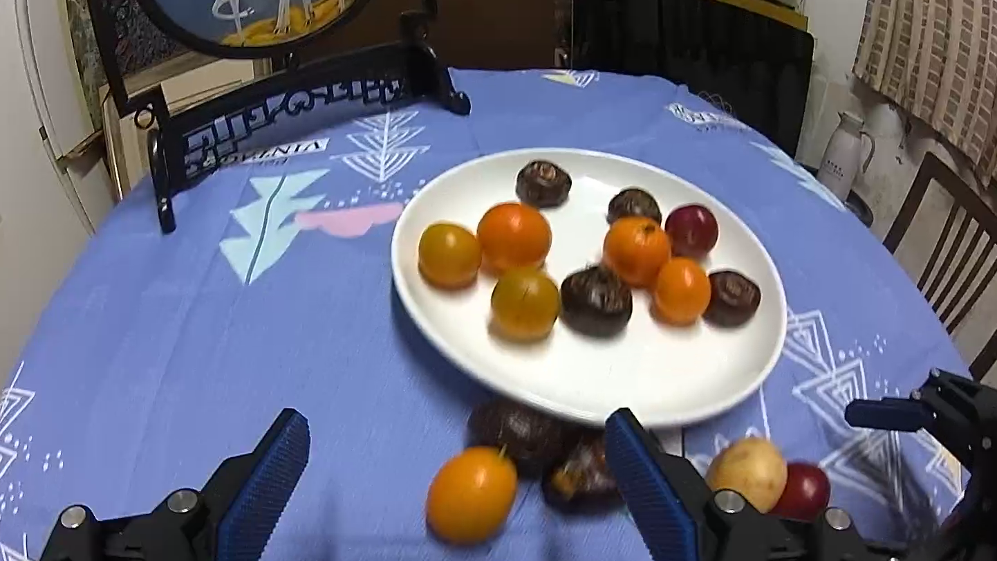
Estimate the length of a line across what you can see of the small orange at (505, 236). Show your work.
Actual span ≈ 4.4 cm
Edge pixels: (479, 241), (550, 230)
Span in the image = sqrt((550 - 479)^2 + (241 - 230)^2) = 72 px
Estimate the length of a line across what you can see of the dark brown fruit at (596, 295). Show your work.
Actual span ≈ 3.9 cm
Edge pixels: (596, 265), (596, 336)
Span in the image = 336 - 265 = 71 px
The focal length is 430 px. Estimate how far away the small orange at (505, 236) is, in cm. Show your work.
Depth = focal length * actual span / span in the image = 430 * 4.4 / 72 = 26.3 cm
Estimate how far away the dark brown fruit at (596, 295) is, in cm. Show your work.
Depth = focal length * actual span / span in the image = 430 * 3.9 / 71 = 23.6 cm
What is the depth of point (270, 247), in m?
0.311
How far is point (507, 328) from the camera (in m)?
0.215
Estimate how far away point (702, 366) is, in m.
0.211
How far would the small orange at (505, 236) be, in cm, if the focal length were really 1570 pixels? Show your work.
Depth = focal length * actual span / span in the image = 1570 * 4.4 / 72 = 95.9 cm
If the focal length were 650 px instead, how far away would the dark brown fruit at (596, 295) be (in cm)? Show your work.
Depth = focal length * actual span / span in the image = 650 * 3.9 / 71 = 35.7 cm
